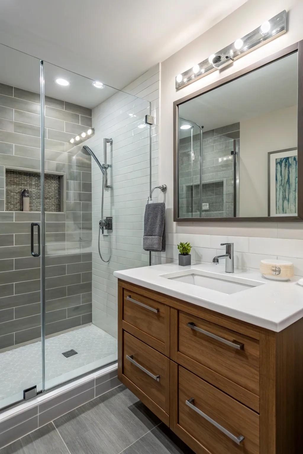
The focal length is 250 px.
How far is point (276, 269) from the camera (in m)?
1.291
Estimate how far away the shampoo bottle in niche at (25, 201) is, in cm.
215.0
